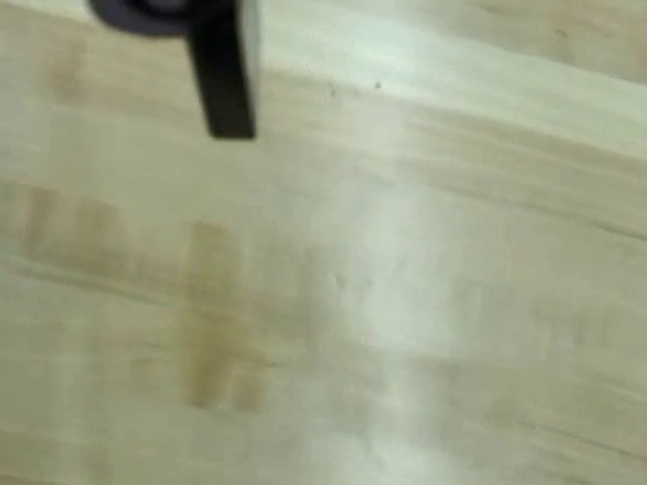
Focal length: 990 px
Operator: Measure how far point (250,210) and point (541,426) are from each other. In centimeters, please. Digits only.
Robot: 9.0
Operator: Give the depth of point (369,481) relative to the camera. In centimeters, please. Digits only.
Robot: 23.5
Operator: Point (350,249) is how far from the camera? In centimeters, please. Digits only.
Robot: 24.7
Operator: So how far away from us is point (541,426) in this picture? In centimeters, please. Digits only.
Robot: 24.9
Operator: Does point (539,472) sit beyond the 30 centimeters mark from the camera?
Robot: No
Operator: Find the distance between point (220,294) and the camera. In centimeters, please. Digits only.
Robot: 23.7
